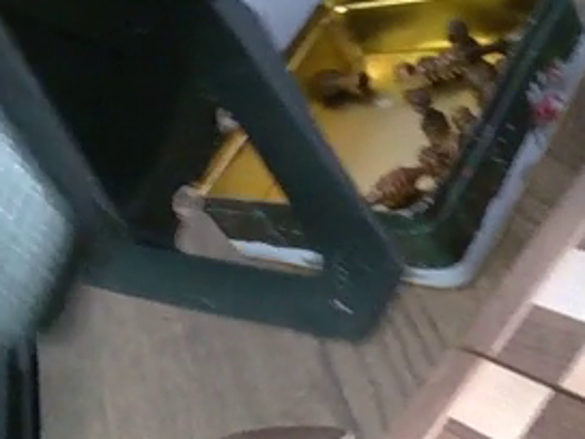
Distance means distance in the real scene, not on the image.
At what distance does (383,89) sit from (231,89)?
1.290 ft

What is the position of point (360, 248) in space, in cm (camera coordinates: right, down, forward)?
(1.1, 0.5, 13.3)

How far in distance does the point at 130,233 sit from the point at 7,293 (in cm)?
8.6

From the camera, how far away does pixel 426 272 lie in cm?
39.7

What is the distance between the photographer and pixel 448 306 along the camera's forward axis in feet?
1.291

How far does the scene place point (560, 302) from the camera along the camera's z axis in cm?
32.9

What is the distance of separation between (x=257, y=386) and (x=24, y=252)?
0.358m

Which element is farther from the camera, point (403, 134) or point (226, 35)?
point (403, 134)

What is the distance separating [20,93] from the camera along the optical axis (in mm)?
81

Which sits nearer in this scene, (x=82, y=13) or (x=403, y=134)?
(x=82, y=13)

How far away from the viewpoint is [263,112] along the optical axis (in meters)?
0.147

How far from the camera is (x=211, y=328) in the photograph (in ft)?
1.561

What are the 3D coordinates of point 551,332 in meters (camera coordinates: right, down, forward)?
(0.100, 0.044, 0.322)

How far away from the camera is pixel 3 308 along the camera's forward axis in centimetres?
7.8

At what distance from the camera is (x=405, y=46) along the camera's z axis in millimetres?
538

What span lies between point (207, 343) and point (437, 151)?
0.164 metres

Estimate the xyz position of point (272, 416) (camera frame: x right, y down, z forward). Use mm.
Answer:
(-10, 97, 406)

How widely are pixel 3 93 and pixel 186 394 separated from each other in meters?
0.385

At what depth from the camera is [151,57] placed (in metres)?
0.164

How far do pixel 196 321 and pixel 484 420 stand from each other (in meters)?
0.218
